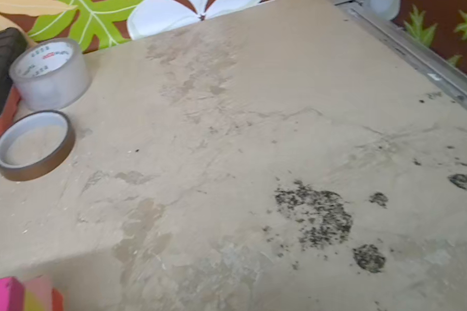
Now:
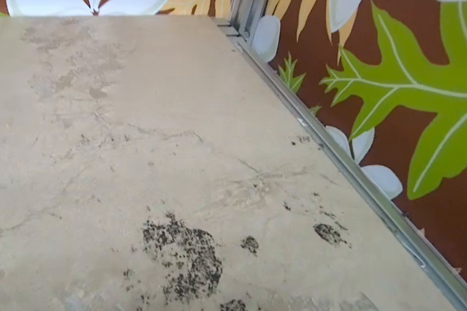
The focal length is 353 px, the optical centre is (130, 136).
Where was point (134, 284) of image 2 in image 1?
[273, 236]
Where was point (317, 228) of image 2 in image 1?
[453, 178]
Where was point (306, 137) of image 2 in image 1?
[438, 92]
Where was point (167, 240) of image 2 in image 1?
[298, 202]
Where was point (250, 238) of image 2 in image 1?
[379, 194]
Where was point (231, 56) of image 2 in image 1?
[345, 25]
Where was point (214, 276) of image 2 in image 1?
[345, 227]
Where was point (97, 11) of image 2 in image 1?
[204, 15]
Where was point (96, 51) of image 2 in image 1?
[210, 53]
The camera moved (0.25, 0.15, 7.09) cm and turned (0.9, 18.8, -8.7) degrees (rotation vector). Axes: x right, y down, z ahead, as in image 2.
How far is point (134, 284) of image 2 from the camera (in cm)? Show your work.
In image 1: (273, 236)
Lens distortion: small, but non-square pixels can throw off triangulation
Depth ~ 20.4 cm
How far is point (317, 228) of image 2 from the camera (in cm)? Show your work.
In image 1: (453, 178)
Lens distortion: small, but non-square pixels can throw off triangulation
Depth ~ 24.5 cm
